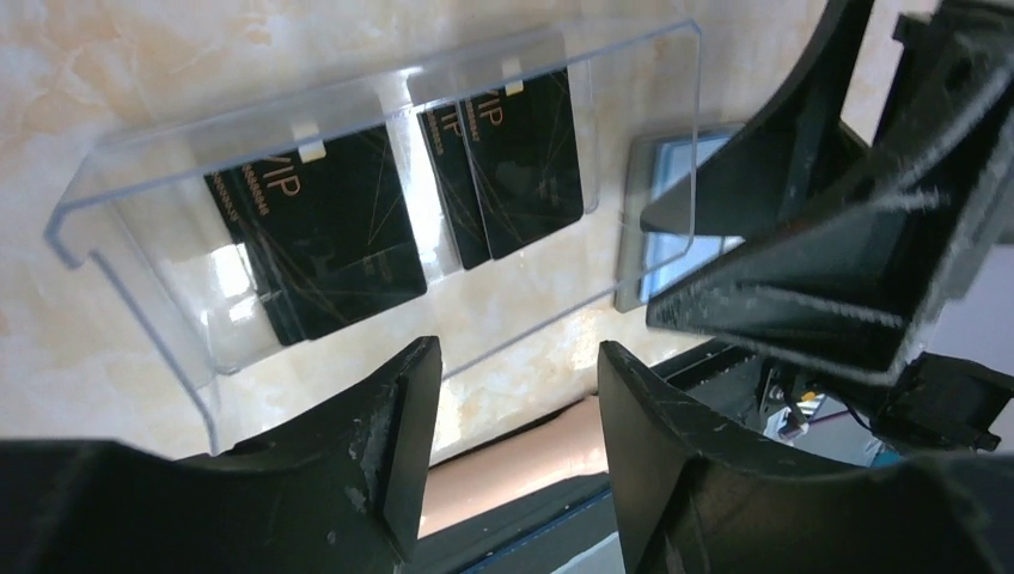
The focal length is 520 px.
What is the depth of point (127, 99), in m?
0.15
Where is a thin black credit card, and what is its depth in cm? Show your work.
Pixel: (311, 206)
Endpoints: (294, 150), (346, 325)
Size in the image = √((346 - 294)² + (325 - 150)²) = 183 px
Actual size ≈ 7.3 cm
Distance = focal length · actual size / size in the image = 520 · 7.3 / 183 = 20.7 cm
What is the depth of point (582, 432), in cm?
31.3
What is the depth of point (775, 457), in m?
0.07
